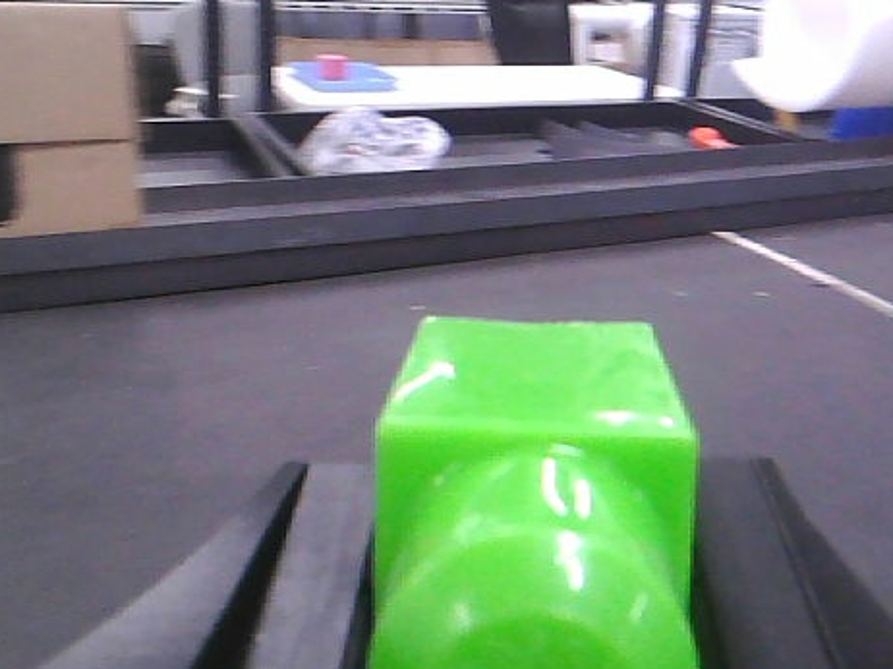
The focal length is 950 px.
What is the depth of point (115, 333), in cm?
91.6
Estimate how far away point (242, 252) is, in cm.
98.8
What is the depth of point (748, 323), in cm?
102.9
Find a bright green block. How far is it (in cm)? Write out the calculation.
Position in the image: (536, 439)
Endpoints: (375, 538), (691, 538)
Size in the image = 691 - 375 = 316 px
Physical size ≈ 3.4 cm
Distance = focal length · physical size / size in the image = 950 · 3.4 / 316 = 10.2 cm
